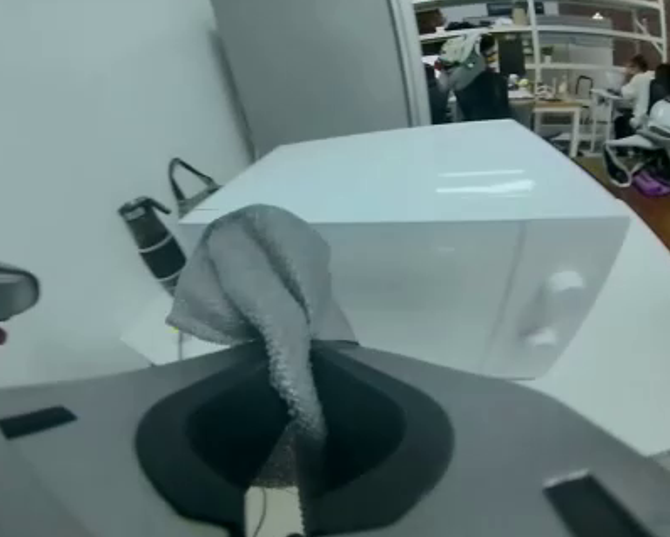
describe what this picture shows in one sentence A gripper holds a grey cloth in front of a white microwave-like appliance on a white surface, with people and desks in the background.
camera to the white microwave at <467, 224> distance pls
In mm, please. 197 mm
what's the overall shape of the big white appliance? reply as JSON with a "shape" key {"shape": "box"}
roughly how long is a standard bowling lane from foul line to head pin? 60 feet (about 18.3 m)
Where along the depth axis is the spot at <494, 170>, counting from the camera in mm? 241 mm
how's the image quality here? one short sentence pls It's fairly soft and a bit blurry, with wide-angle distortion.
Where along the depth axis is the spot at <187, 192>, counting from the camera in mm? 623 mm
